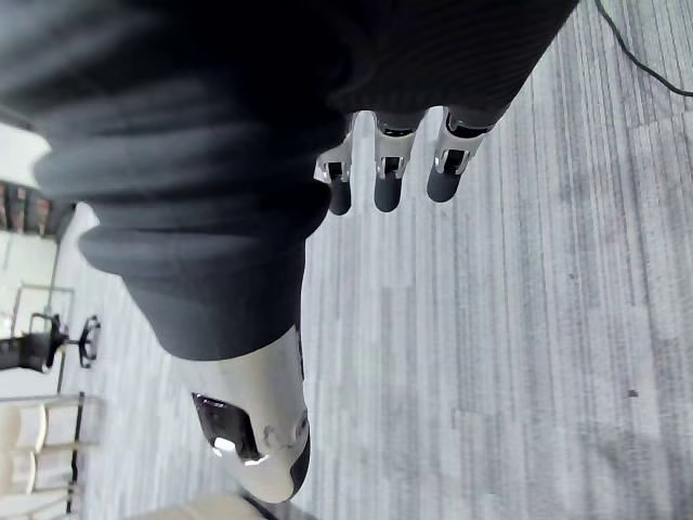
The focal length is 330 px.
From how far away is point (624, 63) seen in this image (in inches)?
20.40

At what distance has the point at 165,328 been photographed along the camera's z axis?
63 mm

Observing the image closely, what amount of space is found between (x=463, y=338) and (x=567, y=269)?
0.212 meters

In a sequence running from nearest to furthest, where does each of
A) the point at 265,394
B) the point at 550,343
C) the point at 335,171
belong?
the point at 265,394, the point at 335,171, the point at 550,343

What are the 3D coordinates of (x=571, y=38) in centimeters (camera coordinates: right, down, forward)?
(42.0, -42.0, 58.2)

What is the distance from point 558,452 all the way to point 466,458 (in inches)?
6.22

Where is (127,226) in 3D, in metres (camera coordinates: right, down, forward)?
(-0.035, -0.007, 0.055)

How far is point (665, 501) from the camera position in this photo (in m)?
0.403

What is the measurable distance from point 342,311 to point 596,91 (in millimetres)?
678

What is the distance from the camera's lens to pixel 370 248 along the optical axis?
84.6 cm

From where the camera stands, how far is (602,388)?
0.471m

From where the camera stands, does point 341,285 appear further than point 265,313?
Yes

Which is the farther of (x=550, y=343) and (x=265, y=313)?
(x=550, y=343)

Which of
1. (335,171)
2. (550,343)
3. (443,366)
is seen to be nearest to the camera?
(335,171)

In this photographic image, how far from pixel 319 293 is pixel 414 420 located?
1.408 feet

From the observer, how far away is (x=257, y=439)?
0.073m

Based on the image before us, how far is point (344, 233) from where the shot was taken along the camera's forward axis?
0.927 metres

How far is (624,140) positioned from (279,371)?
669mm

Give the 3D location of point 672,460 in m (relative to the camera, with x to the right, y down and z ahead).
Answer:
(0.431, 0.244, 0.405)

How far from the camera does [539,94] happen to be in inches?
23.84

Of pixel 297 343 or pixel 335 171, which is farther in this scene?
pixel 335 171

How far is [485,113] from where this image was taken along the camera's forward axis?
95mm

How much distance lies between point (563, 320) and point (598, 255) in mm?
112
